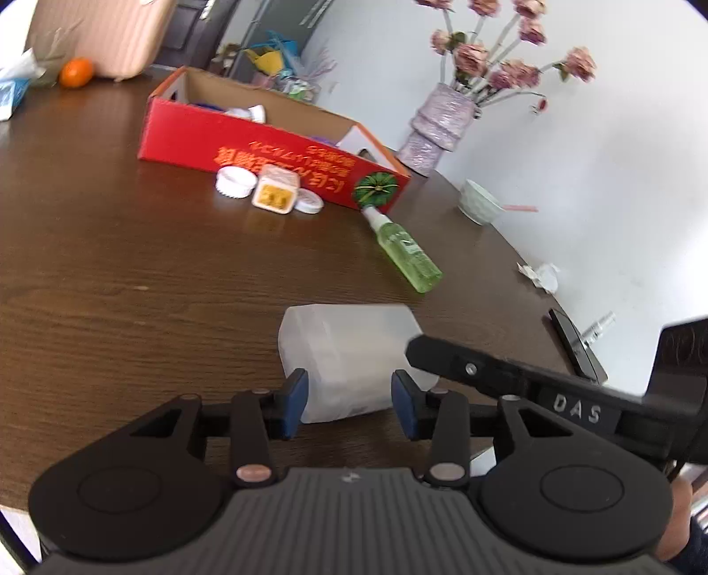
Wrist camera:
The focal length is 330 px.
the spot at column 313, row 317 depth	17.2 cm
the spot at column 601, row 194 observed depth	55.8 cm
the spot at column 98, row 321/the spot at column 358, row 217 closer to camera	The spot at column 98, row 321
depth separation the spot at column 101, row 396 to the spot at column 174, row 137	14.5 cm
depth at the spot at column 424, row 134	72.5 cm
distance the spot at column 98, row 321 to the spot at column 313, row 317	12.8 cm
